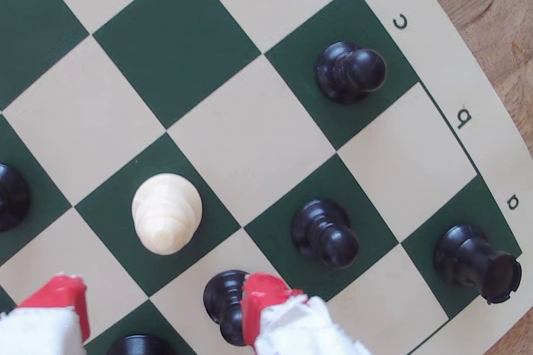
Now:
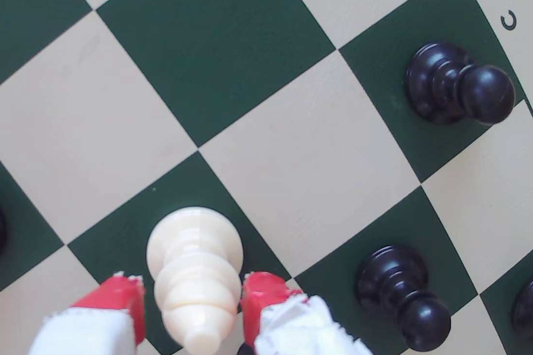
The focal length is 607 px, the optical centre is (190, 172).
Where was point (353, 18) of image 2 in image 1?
[274, 30]
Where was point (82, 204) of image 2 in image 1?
[84, 174]
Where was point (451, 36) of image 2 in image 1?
[350, 37]
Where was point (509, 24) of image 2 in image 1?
[401, 24]
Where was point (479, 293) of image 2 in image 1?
[399, 242]
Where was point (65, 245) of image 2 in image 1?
[72, 207]
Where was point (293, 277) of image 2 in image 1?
[242, 227]
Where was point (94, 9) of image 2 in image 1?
[91, 34]
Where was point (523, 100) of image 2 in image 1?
[417, 83]
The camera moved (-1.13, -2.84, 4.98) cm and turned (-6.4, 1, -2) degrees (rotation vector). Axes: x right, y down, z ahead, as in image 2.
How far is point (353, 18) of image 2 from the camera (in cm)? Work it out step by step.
Match in image 1: (274, 30)
Lens distortion: too large to triangulate
Depth by eye: about 12.5 cm
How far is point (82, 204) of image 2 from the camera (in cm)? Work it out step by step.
Match in image 1: (84, 174)
Lens distortion: small
With the camera's turn undone = (84, 174) rotated by (6.4, -1, 2) degrees = (74, 102)
Shift in y = 102 - 204 = -102 px
Pixels from centre = 102 - 172 = -70 px
Depth = (focal length * move down - pixels from centre * move ahead) / shift = (607 * (-2.84) - (-70) * 4.98) / (-102) = (-1723.88 - (-348.6)) / (-102) = -1375.28 / (-102) = 13.5 cm
